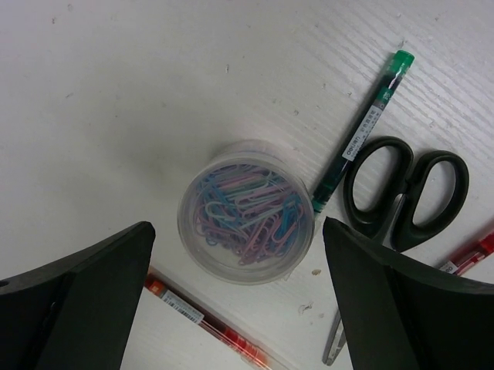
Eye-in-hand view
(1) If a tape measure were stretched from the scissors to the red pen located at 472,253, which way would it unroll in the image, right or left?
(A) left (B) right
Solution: (B)
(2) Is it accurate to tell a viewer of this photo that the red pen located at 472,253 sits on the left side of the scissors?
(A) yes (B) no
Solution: (B)
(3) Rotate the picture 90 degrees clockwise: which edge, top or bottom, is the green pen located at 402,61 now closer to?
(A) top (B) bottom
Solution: (B)
